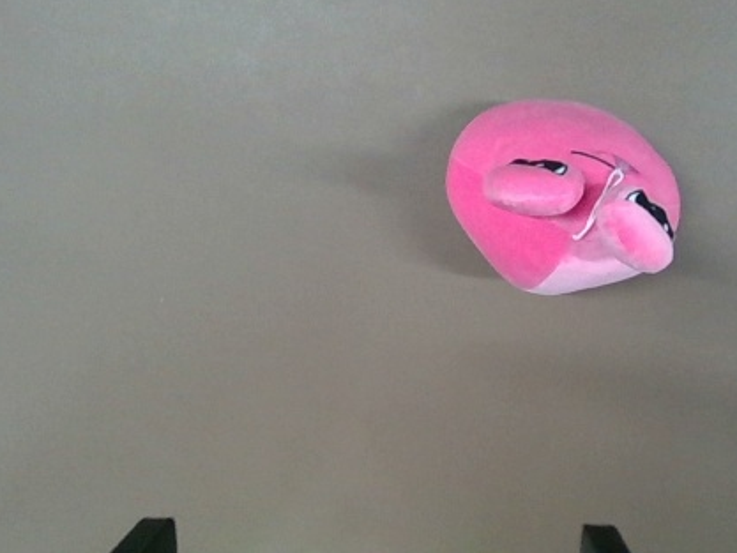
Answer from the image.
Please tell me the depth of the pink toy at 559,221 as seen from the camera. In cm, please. 45.7 centimetres.
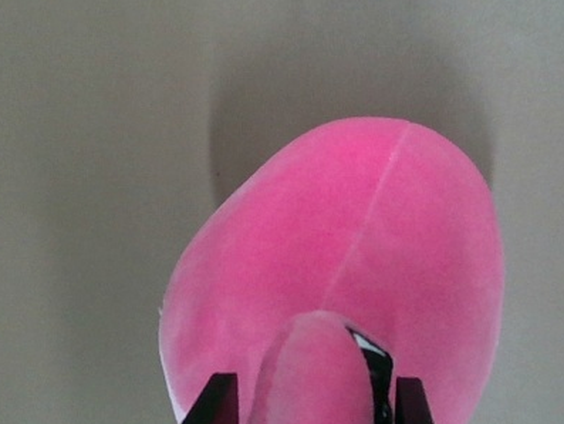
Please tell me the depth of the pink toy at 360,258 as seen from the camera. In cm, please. 18.5 centimetres.
